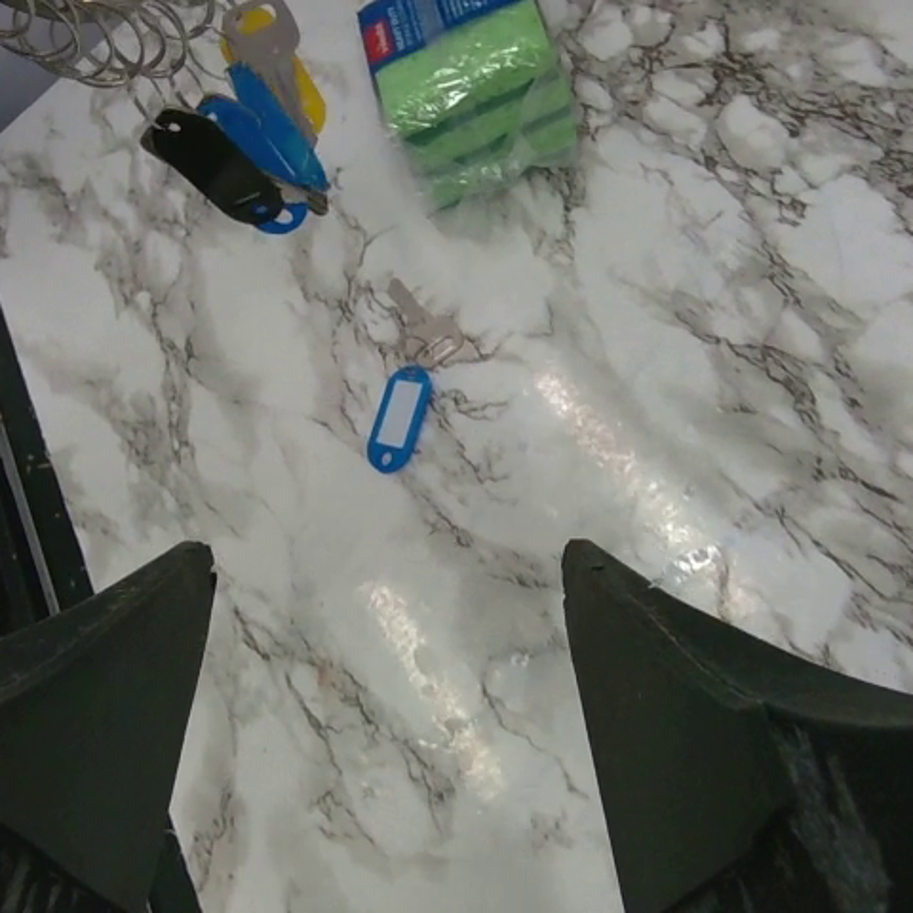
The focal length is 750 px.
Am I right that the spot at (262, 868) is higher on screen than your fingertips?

nope

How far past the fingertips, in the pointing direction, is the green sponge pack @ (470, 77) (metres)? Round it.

roughly 0.23 metres

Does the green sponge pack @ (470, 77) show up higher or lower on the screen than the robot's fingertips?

higher

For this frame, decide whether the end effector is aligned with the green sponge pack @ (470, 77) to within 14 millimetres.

nope

